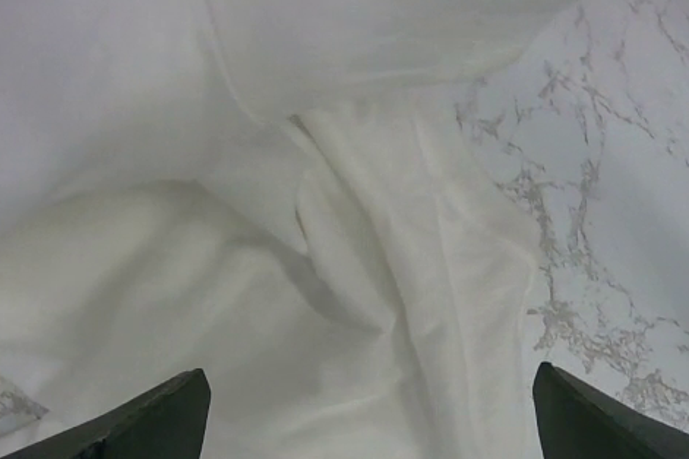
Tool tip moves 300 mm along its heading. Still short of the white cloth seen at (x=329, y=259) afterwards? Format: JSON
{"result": false}
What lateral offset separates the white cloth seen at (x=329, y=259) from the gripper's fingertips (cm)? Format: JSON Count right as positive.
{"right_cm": -2.0}
